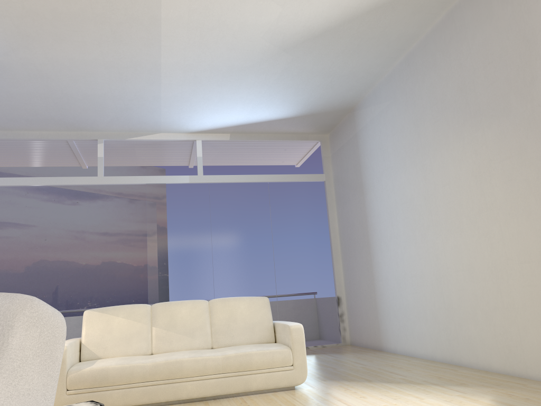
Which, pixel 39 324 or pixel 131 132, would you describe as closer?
pixel 39 324

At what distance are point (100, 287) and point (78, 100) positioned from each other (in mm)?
7381

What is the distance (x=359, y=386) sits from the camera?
413 centimetres

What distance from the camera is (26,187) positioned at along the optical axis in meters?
11.3

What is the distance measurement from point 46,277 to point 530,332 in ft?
34.9

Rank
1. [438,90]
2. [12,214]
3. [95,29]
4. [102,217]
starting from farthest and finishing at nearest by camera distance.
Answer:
[102,217] > [12,214] > [438,90] > [95,29]

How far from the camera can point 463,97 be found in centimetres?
462

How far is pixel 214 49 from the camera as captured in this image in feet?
17.2

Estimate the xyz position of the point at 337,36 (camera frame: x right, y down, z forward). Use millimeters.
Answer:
(738, -1835, 5174)

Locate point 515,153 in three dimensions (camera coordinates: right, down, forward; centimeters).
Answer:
(207, -42, 397)

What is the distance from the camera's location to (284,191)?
7.92 meters

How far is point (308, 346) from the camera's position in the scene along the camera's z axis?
7.45 m

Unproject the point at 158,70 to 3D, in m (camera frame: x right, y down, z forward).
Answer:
(-1.34, -1.59, 5.60)

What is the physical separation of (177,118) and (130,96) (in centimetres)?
96

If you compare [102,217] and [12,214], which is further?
[102,217]

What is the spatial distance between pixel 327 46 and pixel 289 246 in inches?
137

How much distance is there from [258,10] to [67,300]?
31.4 feet

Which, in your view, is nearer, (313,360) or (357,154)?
(313,360)

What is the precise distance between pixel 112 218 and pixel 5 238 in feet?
9.57

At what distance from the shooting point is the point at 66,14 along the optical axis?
4432mm

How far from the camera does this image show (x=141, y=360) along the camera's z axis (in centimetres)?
403

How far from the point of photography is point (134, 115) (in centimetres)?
685

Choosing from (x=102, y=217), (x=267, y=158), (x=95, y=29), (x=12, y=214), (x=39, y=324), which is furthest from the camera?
(x=102, y=217)
